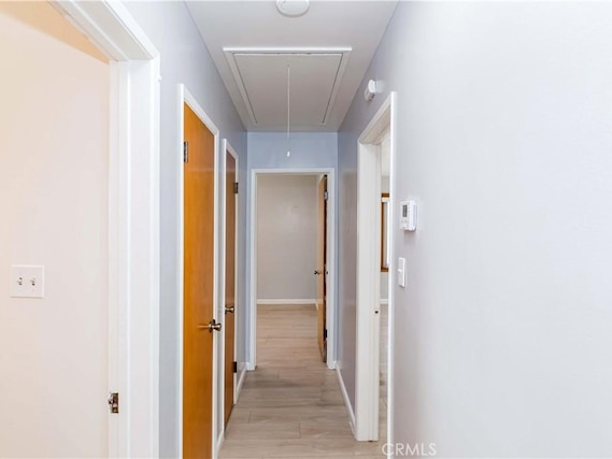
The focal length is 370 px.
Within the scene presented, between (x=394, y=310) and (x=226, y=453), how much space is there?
1.59m

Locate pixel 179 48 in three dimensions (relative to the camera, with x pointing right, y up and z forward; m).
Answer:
(-0.52, 0.74, 1.50)

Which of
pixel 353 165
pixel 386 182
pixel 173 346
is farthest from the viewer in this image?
pixel 386 182

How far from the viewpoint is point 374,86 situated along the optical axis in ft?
6.57

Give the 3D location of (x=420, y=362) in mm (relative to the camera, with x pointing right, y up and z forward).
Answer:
(414, -486, 1370)

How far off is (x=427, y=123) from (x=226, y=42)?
3.96 feet

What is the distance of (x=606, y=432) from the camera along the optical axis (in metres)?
0.59

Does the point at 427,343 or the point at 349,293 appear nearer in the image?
the point at 427,343

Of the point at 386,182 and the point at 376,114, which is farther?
the point at 386,182

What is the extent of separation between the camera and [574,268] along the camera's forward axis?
0.64m

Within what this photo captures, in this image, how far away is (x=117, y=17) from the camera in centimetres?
94

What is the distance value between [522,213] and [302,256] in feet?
20.3

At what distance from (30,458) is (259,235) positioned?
571 centimetres

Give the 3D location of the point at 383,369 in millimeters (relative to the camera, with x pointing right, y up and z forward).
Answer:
(759, -1377, 3686)

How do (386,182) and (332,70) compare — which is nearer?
(332,70)

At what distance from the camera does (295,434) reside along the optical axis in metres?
2.61

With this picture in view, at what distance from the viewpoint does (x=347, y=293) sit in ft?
10.1

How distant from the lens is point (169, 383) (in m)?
1.40

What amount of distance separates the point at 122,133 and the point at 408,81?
1.09m

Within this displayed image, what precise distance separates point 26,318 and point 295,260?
577cm

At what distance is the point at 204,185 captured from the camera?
1.95 metres

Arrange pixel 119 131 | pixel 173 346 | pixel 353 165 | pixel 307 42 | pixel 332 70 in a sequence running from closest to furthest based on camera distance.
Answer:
pixel 119 131 → pixel 173 346 → pixel 307 42 → pixel 332 70 → pixel 353 165

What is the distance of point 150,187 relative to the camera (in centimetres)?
118
